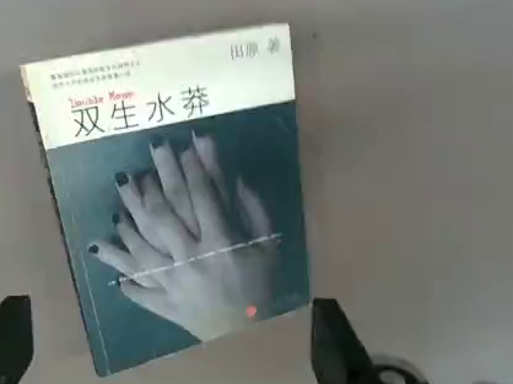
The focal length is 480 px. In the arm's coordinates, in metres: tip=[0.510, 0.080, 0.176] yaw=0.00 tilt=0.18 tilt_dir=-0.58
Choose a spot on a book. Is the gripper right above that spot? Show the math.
Book: pixel (168, 138)
Where the gripper would land: (154, 176)
Gap right in the picture ≈ 0.010 m
Gap up in the picture ≈ 0.024 m
Picture right, in the arm's axes = (cos(yaw), sin(yaw)) = (cos(0.00), sin(0.00)) = (1.000, 0.000)
Picture up, in the arm's axes = (-sin(yaw), cos(yaw)) = (0.000, 1.000)
Move = gap right · picture right + gap up · picture up = 0.010 · (1.000, 0.000) + 0.024 · (0.000, 1.000) = (0.010, 0.024) m
Goal = tip + move = (0.510, 0.080) + (0.010, 0.024) = (0.520, 0.104) m
Length of the move = √(0.010² + 0.024²) = 0.026 m
Lined up (within 0.02 m)? 0.026 ≥ 0.02, so no
